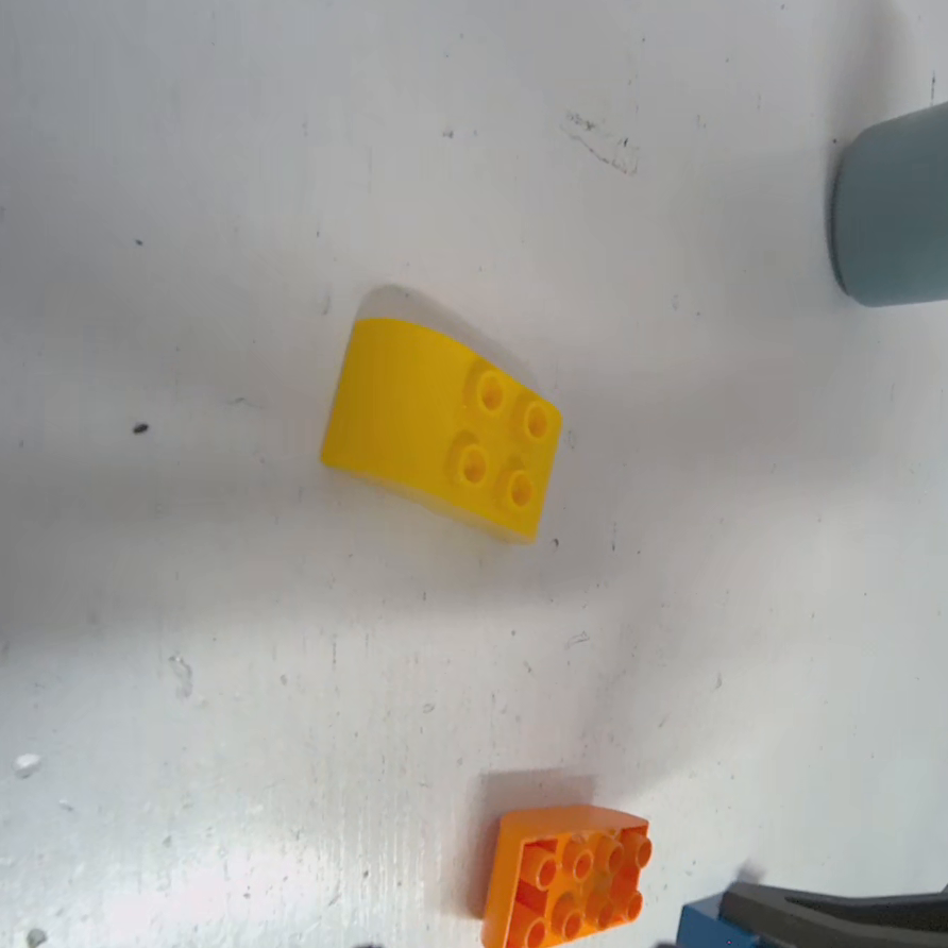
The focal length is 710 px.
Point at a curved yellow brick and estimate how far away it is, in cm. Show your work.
Location: (439, 413)
Opposite edges: (419, 496), (476, 353)
Apparent span = √((476 − 419)² + (496 − 353)²) = 154 px
Actual span ≈ 3.5 cm
Distance = focal length × actual span ÷ apparent span = 710 × 3.5 ÷ 154 = 16.1 cm
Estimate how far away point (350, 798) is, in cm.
17.8
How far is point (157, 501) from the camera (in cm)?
13.8
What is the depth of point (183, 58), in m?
0.134
